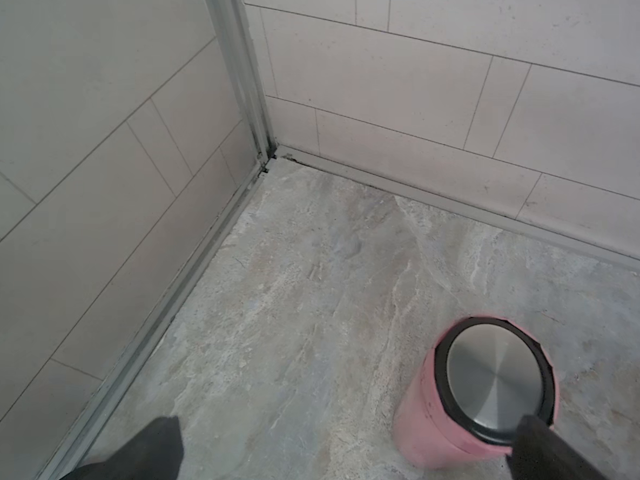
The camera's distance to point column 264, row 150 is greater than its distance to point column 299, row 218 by 8.0 centimetres.
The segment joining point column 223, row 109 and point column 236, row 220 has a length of 14.3 centimetres.
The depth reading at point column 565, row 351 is 38.6 centimetres.
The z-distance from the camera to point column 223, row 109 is 49.5 centimetres.
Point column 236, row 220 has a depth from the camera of 52.3 centimetres.
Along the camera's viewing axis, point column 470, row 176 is 48.0 centimetres out.
